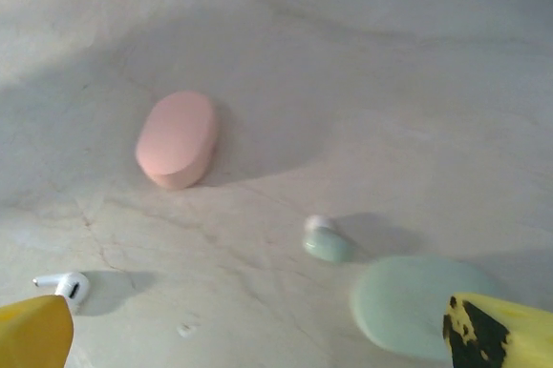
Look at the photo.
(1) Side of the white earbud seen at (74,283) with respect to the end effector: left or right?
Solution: For the white earbud seen at (74,283), it's left.
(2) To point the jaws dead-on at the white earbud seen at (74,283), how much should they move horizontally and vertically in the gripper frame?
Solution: The in-plane displacement from the gripper axis to the white earbud seen at (74,283) amounts to 93 mm left and 64 mm down.
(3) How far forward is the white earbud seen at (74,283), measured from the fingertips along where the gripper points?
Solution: The white earbud seen at (74,283) is 80 mm ahead.
